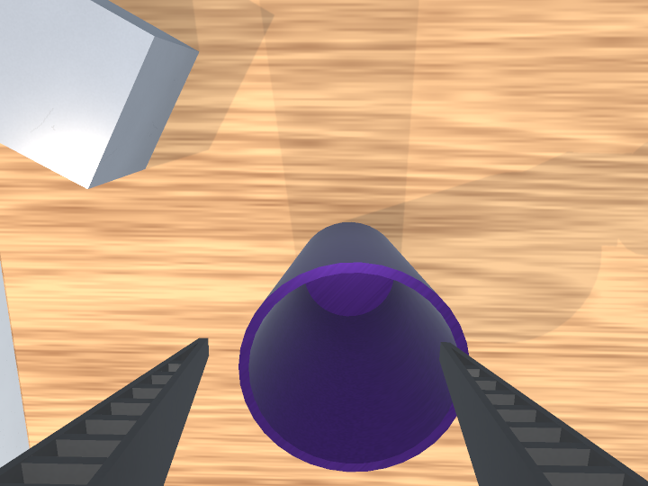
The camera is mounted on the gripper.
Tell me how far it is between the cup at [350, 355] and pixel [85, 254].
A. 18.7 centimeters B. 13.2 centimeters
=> B. 13.2 centimeters
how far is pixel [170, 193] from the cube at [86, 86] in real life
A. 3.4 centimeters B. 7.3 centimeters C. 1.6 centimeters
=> B. 7.3 centimeters
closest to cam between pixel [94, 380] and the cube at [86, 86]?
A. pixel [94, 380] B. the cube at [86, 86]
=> B. the cube at [86, 86]
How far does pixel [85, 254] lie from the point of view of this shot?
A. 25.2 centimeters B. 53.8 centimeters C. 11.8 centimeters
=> A. 25.2 centimeters
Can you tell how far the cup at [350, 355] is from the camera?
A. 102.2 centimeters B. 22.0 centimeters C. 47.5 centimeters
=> B. 22.0 centimeters
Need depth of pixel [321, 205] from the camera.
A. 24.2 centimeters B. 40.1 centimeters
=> A. 24.2 centimeters
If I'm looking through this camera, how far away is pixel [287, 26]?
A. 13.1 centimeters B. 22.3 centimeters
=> B. 22.3 centimeters
